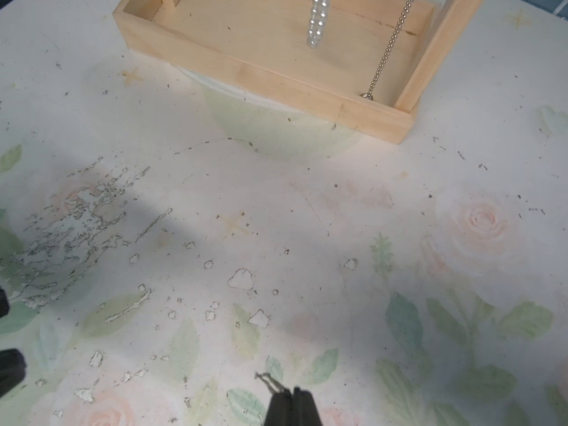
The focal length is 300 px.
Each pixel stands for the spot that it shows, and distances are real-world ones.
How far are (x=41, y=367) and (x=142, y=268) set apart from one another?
99 mm

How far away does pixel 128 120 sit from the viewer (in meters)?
0.310

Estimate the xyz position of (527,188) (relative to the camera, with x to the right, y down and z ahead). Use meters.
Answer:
(0.255, -0.023, 0.319)

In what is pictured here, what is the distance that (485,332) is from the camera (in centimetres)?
26.4

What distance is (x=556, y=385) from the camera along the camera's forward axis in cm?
25.4

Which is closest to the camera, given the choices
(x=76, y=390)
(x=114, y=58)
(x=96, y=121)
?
(x=76, y=390)

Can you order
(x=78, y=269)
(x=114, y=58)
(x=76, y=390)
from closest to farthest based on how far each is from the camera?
(x=76, y=390), (x=78, y=269), (x=114, y=58)

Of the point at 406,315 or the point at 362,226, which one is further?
the point at 362,226

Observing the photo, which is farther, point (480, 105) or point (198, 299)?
point (480, 105)

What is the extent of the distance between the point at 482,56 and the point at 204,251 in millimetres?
388

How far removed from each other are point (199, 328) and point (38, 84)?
0.285 metres

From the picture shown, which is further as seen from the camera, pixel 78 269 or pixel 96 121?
pixel 96 121

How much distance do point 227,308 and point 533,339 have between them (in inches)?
10.82

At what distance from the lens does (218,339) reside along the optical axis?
24.6 cm

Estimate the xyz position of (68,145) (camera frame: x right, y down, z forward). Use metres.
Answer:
(-0.208, -0.060, 0.295)

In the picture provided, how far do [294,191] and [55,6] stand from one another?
0.333 metres

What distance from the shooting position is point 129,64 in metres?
0.333

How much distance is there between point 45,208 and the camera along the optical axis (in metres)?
0.272

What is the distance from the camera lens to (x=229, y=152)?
0.307m

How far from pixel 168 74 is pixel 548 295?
432mm

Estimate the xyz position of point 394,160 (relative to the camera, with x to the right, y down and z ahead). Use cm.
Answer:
(11.5, -5.0, 31.8)

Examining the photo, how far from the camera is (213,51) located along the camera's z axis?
30.2cm

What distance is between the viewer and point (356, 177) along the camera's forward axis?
1.009ft
